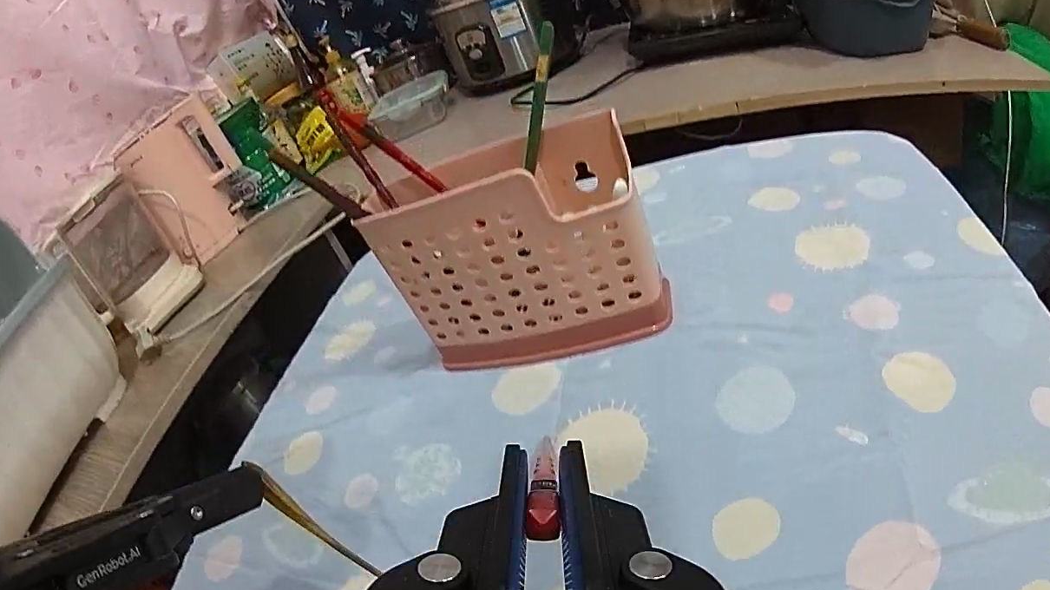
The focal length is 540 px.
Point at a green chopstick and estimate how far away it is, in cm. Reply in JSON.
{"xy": [542, 69], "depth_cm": 30.4}
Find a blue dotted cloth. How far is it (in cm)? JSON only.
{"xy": [861, 414], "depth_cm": 25.9}
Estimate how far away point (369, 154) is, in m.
0.912
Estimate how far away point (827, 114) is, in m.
0.583
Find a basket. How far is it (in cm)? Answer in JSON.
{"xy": [514, 269], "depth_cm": 34.7}
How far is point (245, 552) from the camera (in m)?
0.348
